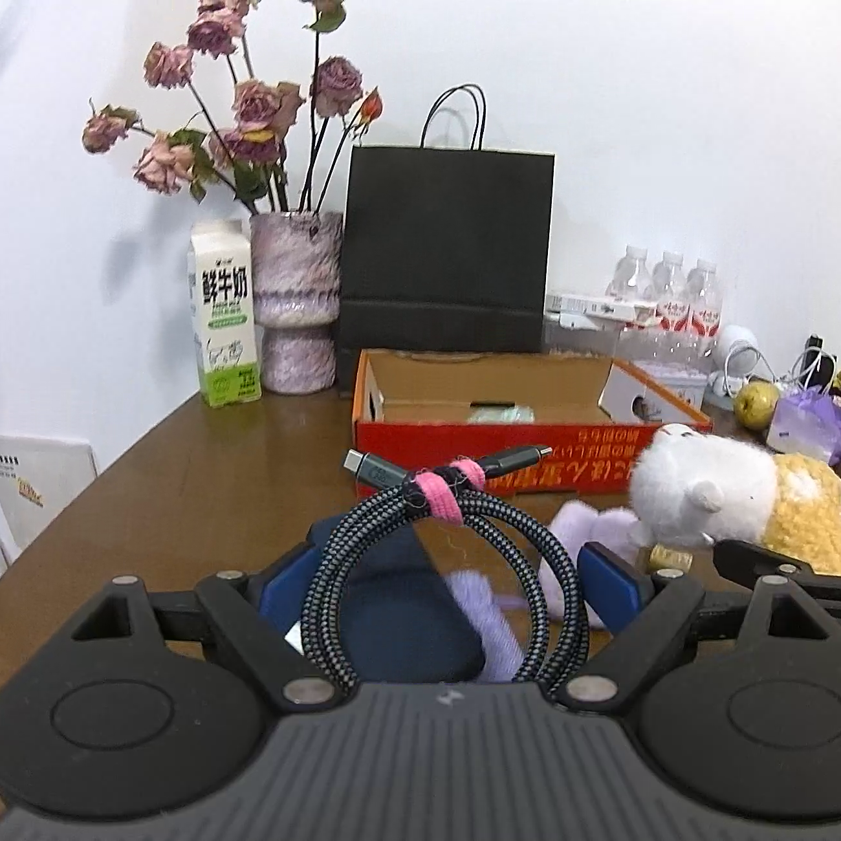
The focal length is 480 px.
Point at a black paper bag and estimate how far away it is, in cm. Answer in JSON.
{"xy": [448, 259], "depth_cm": 56.0}
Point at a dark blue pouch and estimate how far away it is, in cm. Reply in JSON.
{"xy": [403, 615], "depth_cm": 23.6}
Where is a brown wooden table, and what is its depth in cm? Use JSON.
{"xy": [209, 479], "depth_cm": 40.3}
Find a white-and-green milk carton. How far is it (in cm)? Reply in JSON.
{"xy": [225, 317], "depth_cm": 53.3}
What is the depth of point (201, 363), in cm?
54.6
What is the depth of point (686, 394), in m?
0.603
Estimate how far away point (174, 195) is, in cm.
60.2
